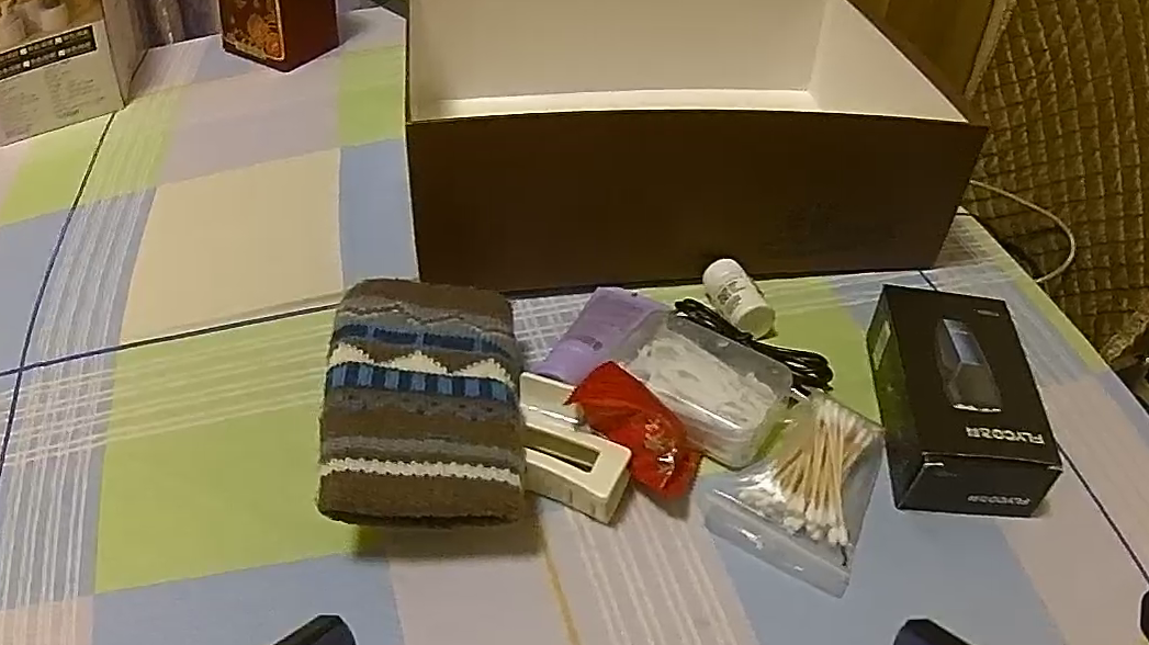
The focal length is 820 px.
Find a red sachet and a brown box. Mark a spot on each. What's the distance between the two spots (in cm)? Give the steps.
Red sachet: at (624, 411), depth ≈ 36.9 cm
Brown box: at (619, 124), depth ≈ 39.5 cm
Gap in the image plane ≈ 14.6 cm
Depth gap = 39.5 - 36.9 = 2.6 cm
Total distance = √(gap in the image plane² + depth gap²) = √(14.6² + 2.6²) = 14.8 cm
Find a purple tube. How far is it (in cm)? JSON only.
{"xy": [612, 317], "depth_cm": 44.6}
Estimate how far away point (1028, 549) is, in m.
0.380
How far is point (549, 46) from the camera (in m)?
0.589
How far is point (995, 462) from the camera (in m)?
0.361
